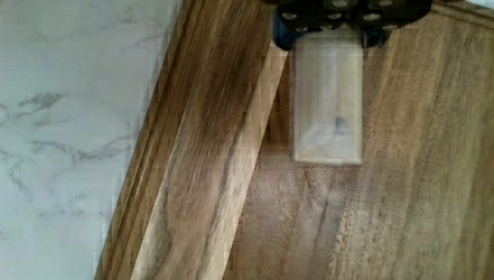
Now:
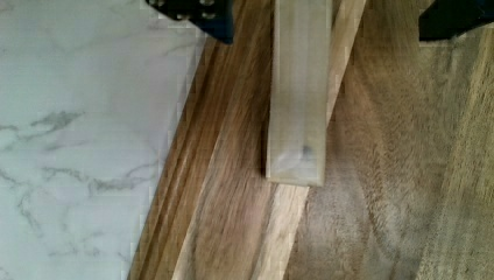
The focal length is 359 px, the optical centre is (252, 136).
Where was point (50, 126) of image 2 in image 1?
[37, 105]
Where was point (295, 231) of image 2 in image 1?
[247, 187]
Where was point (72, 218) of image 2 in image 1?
[59, 184]
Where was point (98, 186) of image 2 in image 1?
[81, 156]
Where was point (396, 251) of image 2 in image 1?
[325, 200]
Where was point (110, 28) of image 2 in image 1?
[88, 21]
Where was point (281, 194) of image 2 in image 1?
[236, 158]
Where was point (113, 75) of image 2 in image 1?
[92, 61]
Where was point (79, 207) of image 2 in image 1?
[65, 174]
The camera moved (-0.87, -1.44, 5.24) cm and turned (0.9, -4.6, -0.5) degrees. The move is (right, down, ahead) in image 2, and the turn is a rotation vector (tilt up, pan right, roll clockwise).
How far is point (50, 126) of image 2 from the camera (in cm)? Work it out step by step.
Match in image 1: (37, 105)
Lens distortion: small
Without the rotation = (37, 105) rotated by (-0.9, 4.6, 0.5) degrees = (75, 110)
Shift in x = 75 - 50 = 25 px
Pixels from centre = 75 - 252 = -177 px
Depth = (focal length * move right - pixels from centre * move ahead) / shift = (359 * (-0.87) - (-177) * 5.24) / 25 = (-312.33 - (-927.48)) / 25 = 615.15 / 25 = 24.6 cm
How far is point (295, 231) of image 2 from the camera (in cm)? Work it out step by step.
Match in image 1: (247, 187)
Lens distortion: small
Without the rotation = (247, 187) rotated by (-0.9, 4.6, 0.5) degrees = (275, 193)
Shift in y = 193 - 231 = -38 px
Pixels from centre = 193 - 136 = 57 px
Depth = (focal length * move down - pixels from centre * move ahead) / shift = (359 * (-1.44) - 57 * 5.24) / (-38) = (-516.96 - 298.68) / (-38) = -815.64 / (-38) = 21.5 cm
